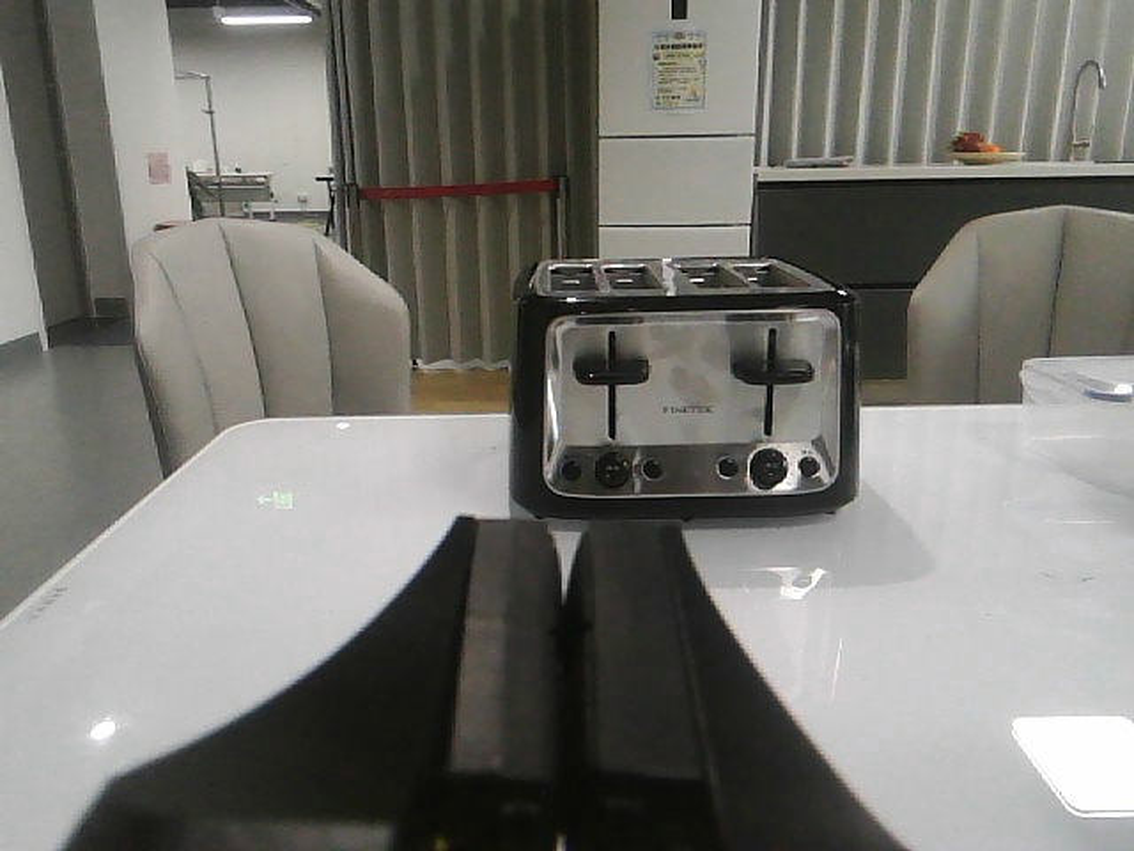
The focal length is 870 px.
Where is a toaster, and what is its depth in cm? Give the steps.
Location: (686, 389)
Edges: (512, 389), (858, 389)
Span in pixels = 858 - 512 = 346 px
Actual span ~ 24.9 cm
Distance from the camera = focal length * actual span / span in pixels = 870 * 24.9 / 346 = 62.6 cm
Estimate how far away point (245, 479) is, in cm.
76.7
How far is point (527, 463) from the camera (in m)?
0.646
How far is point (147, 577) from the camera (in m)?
0.591
